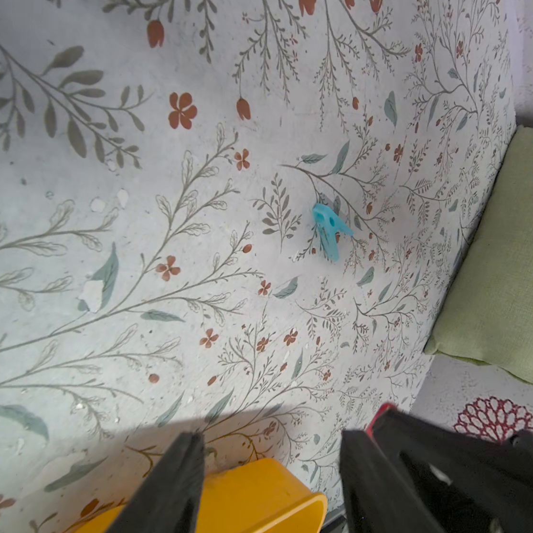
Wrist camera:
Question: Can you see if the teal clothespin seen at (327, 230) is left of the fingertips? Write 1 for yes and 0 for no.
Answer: 0

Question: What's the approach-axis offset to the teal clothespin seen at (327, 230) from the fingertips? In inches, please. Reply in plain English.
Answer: The forward offset of the teal clothespin seen at (327, 230) from the gripper's fingertips along the gripper's pointing direction is 7.4 in.

